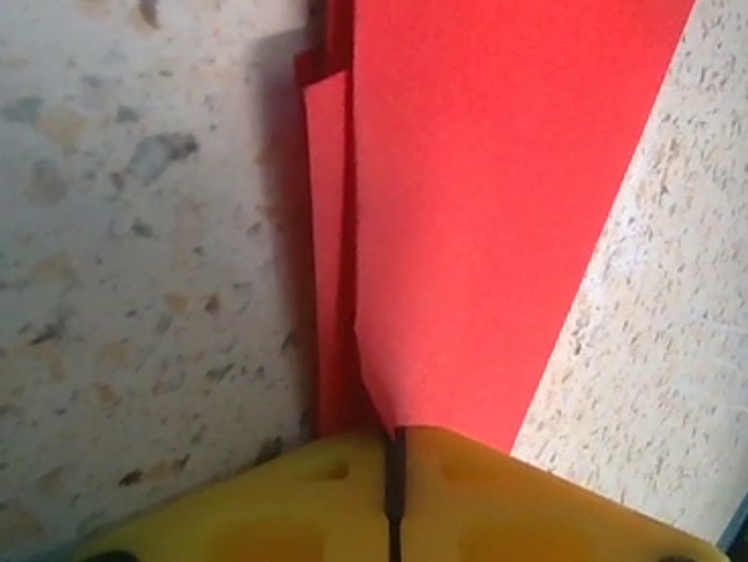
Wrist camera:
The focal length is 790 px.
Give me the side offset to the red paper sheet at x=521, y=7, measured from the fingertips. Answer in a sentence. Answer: Relative to the jaws, the side-to-side position of the red paper sheet at x=521, y=7 is 1.5 cm to the right.
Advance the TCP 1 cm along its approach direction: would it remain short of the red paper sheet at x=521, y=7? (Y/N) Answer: Y
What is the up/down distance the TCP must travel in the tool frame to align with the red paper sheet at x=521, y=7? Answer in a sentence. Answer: The vertical component of the red paper sheet at x=521, y=7's offset from the gripper axis, in the wrist image, is 4.8 cm up.
